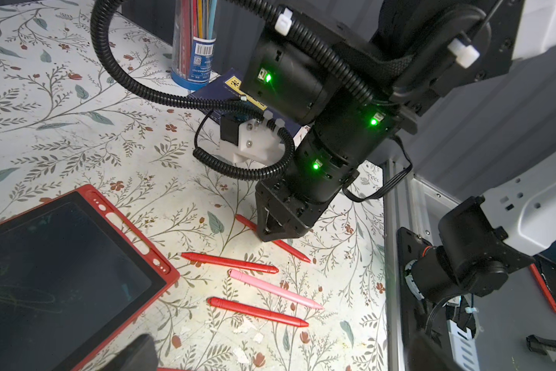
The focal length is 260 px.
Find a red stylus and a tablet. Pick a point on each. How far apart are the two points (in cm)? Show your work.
Red stylus: pixel (220, 303), depth ≈ 26.4 cm
Tablet: pixel (30, 292), depth ≈ 21.0 cm
Difference in the image plane ≈ 14.5 cm
Depth difference = 26.4 − 21.0 = 5.4 cm
Total distance = √(difference in the image plane² + depth difference²) = √(14.5² + 5.4²) = 15.5 cm
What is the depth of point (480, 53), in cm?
13.2
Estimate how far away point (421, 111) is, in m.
0.16
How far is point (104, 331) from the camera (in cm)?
21.4
